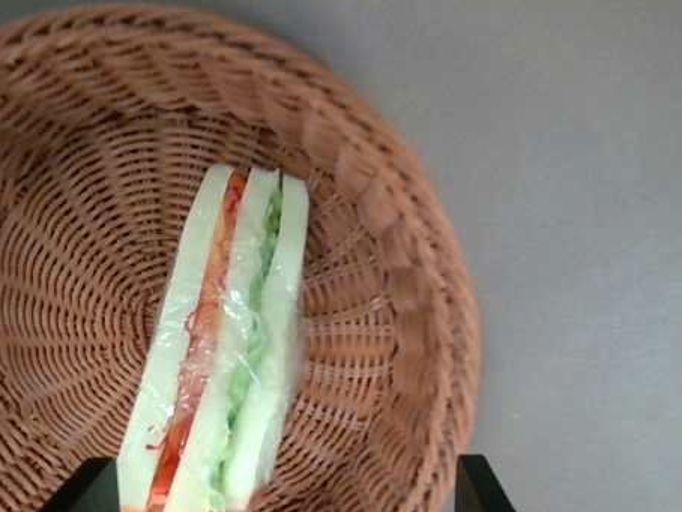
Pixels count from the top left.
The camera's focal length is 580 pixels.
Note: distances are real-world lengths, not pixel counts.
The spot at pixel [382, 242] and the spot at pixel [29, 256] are 184 mm apart.
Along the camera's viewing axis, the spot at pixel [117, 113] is 285 mm out.
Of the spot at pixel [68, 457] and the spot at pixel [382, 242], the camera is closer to the spot at pixel [382, 242].
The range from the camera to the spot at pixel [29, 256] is 305 mm.
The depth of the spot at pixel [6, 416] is 322 mm.
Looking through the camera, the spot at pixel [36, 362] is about 315 mm away.
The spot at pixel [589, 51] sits 264 mm from the camera.
